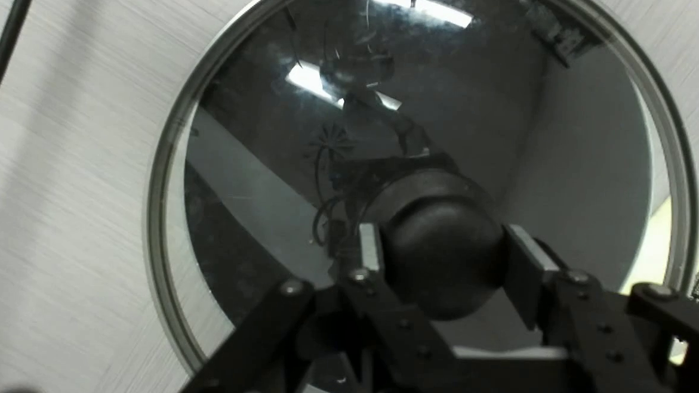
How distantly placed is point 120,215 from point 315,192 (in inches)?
8.12

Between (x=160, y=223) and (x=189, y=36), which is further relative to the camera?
(x=189, y=36)

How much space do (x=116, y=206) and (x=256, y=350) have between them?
0.972 feet

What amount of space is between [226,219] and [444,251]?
11.4cm

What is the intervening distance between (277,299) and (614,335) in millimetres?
78

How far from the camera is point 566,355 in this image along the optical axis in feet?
0.319

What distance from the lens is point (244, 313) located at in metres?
0.221

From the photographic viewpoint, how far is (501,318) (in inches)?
8.21

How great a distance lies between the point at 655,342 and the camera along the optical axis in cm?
11.3

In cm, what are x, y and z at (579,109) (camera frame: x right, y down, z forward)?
(11.1, -4.2, 21.0)

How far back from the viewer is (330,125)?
0.212 m

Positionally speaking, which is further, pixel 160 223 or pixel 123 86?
pixel 123 86

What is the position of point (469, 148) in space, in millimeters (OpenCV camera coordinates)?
(59, -24, 213)

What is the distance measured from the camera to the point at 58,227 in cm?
34.5

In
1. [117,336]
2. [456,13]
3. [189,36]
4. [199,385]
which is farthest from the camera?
[117,336]

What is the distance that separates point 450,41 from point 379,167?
0.068m

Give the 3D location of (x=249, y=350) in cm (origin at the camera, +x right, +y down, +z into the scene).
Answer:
(-2.2, 3.3, 9.4)

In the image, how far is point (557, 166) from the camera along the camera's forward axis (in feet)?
0.699

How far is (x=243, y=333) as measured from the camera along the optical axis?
10.0 cm

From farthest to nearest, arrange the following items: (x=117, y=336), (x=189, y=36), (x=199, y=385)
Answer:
(x=117, y=336) → (x=189, y=36) → (x=199, y=385)

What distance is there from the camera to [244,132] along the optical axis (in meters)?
0.214

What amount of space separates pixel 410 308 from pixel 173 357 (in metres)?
0.321

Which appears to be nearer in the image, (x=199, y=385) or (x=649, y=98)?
(x=199, y=385)
